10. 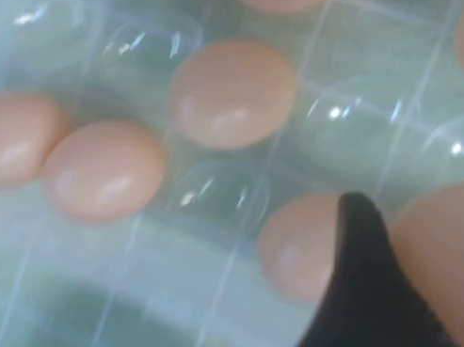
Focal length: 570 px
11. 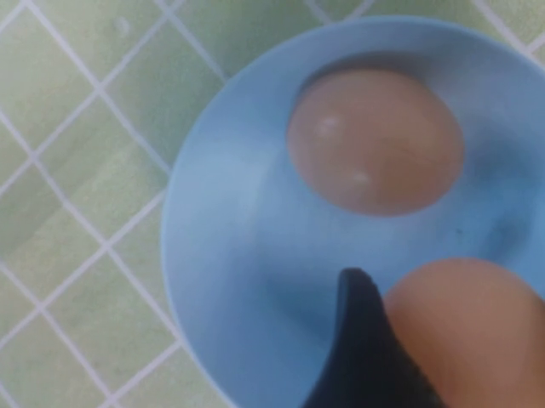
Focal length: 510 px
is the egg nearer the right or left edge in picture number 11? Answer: right
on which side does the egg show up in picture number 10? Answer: left
